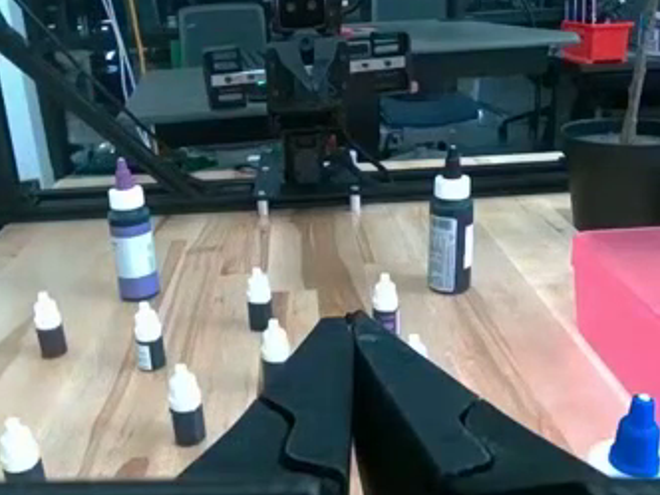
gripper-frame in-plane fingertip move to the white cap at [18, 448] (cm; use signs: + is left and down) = 14.9, 15.9
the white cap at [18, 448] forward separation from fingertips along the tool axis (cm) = 16.7
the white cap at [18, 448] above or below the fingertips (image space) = below
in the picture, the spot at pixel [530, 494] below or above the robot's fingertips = below
